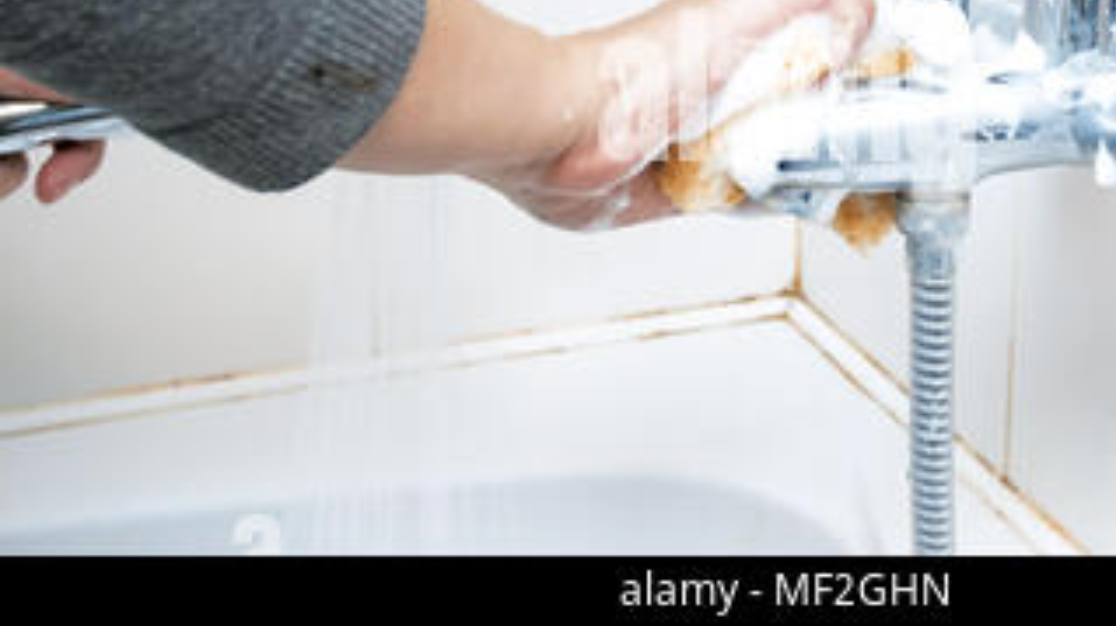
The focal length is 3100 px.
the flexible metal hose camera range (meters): 1.054
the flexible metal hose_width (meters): 0.013
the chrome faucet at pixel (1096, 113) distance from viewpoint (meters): 0.968
